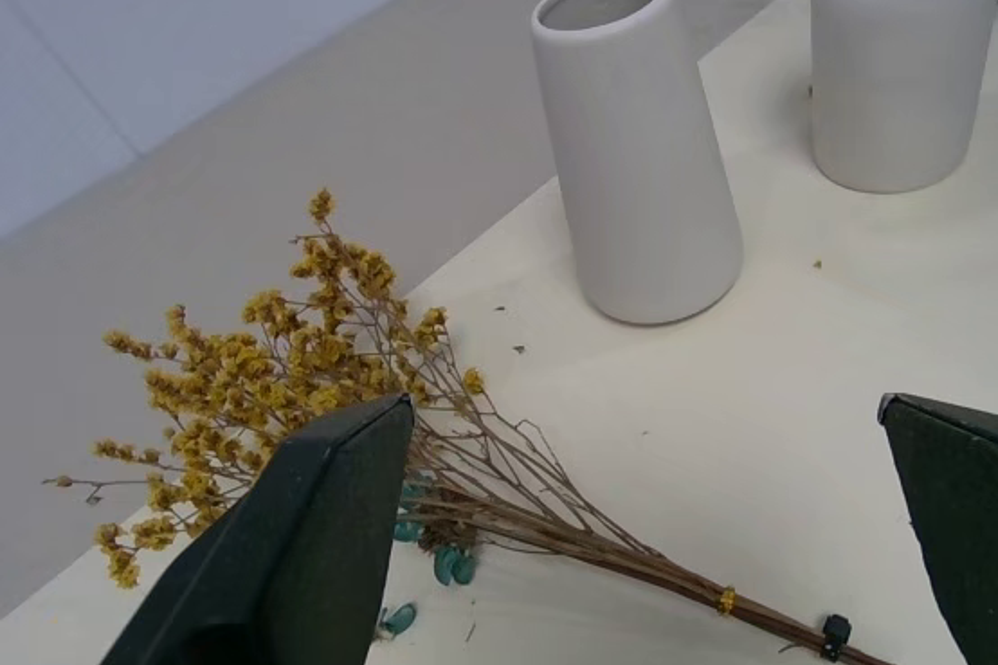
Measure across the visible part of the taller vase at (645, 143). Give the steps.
Physical size ≈ 6.6 cm
Opposite edges: (557, 165), (711, 127)
Size in pixels = √((711 − 557)² + (165 − 127)²) = 159 px
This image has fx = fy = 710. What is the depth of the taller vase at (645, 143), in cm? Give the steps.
Depth = focal length × physical size ÷ size in pixels = 710 × 6.6 ÷ 159 = 29.5 cm
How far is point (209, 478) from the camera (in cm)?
27.1
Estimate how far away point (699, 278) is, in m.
0.33
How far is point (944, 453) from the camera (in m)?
0.09
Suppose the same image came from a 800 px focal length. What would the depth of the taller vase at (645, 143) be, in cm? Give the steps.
Depth = focal length × physical size ÷ size in pixels = 800 × 6.6 ÷ 159 = 33.2 cm
